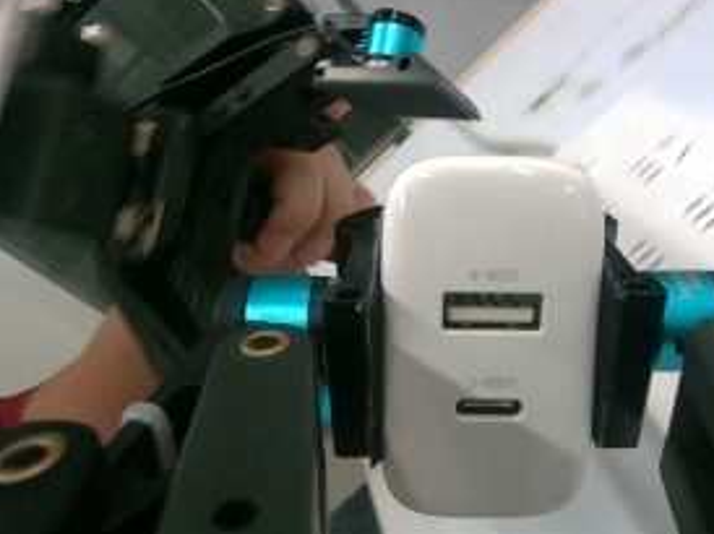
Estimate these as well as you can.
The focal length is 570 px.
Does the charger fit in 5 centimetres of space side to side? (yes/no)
yes
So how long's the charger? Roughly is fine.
6 centimetres
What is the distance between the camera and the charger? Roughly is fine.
9 centimetres
